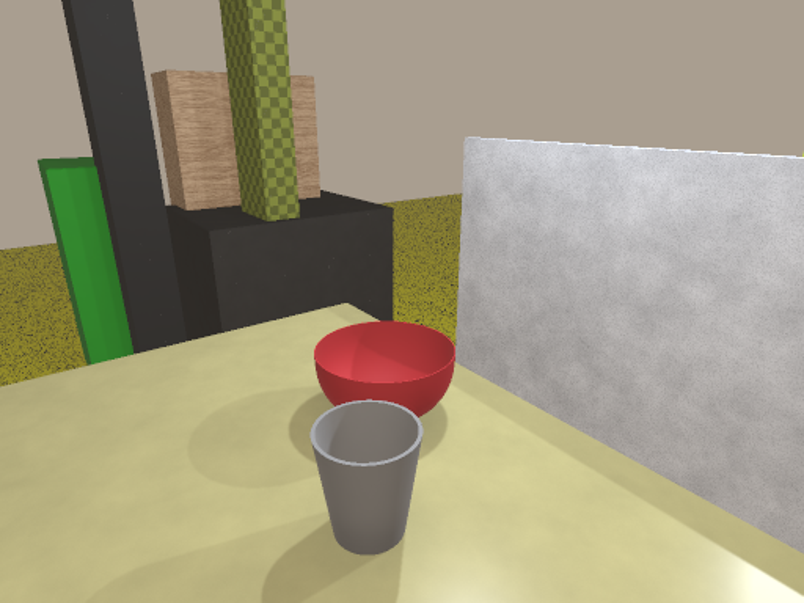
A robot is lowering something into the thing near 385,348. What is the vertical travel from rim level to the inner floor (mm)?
roughly 70mm
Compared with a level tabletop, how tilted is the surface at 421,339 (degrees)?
roughly 84°
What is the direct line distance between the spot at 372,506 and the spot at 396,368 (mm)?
roughly 261mm
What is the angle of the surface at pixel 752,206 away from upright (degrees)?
roughly 0°
